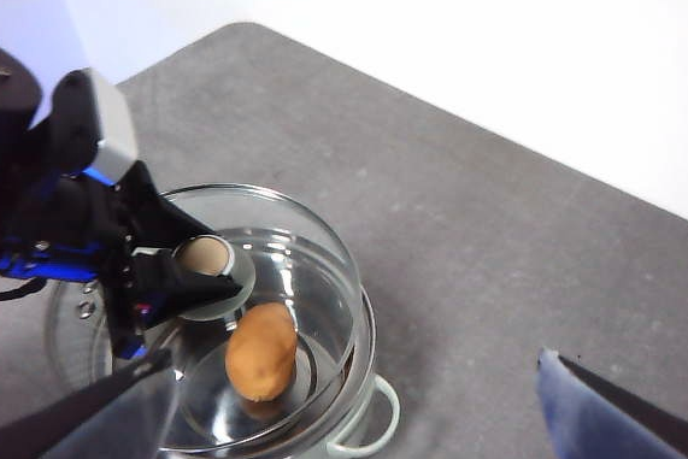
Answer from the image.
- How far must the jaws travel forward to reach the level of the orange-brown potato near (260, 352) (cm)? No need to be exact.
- About 30 cm.
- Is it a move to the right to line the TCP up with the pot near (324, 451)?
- no
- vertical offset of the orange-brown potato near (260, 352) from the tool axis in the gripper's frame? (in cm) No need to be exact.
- In the gripper frame, the vertical correction needed to align with the orange-brown potato near (260, 352) is 18 cm down.
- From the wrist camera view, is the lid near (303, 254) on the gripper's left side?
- yes
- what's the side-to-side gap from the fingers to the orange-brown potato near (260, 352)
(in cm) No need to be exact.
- For the orange-brown potato near (260, 352): 9 cm to the left.
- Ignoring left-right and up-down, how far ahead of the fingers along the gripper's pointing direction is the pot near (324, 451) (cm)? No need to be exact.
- Around 23 cm to go.
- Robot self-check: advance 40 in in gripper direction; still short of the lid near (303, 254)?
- no
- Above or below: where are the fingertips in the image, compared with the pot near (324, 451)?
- The fingertips appear above the pot near (324, 451) in the image.
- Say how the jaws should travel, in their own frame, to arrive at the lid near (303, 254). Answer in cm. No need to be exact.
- The fingertips will meet the lid near (303, 254) after a gripper-frame move of 5 cm to the left, 11 cm down and 37 cm forward.
